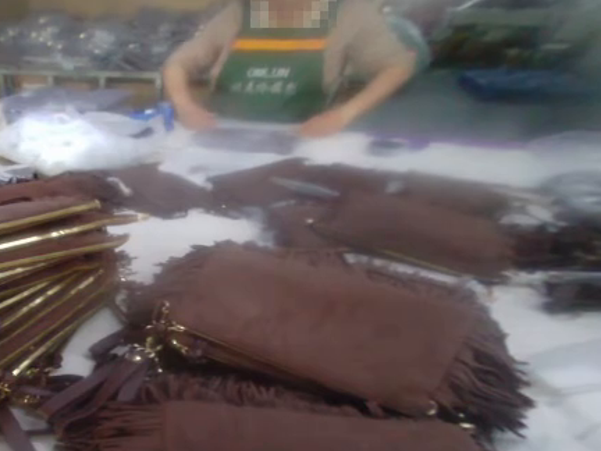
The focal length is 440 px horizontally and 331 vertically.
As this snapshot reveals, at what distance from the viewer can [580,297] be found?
0.90 m

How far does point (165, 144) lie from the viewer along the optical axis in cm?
126.5

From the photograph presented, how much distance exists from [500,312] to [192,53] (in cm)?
132.7

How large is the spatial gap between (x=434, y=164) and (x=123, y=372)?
1200mm

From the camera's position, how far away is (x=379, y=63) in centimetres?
168.0

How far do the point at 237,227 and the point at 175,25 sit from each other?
1.88 metres

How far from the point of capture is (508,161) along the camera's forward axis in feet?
5.10

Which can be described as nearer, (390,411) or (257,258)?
(390,411)

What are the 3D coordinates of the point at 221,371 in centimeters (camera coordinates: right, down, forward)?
(-7.5, 21.9, 49.6)

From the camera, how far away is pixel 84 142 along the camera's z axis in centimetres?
100.8

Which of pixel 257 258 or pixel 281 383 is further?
pixel 257 258

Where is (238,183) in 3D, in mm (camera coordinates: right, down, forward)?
(-140, -136, 1118)

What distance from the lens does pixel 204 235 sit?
0.89 m

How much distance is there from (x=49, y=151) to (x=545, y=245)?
3.267 ft

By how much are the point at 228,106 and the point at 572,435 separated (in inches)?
55.46

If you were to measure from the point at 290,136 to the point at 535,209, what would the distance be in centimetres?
65.3

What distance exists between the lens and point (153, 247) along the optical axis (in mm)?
803

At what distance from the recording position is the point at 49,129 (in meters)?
0.99

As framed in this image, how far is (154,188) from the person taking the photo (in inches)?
40.95

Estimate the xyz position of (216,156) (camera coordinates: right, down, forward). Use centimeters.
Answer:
(-21.5, -24.7, 126.7)
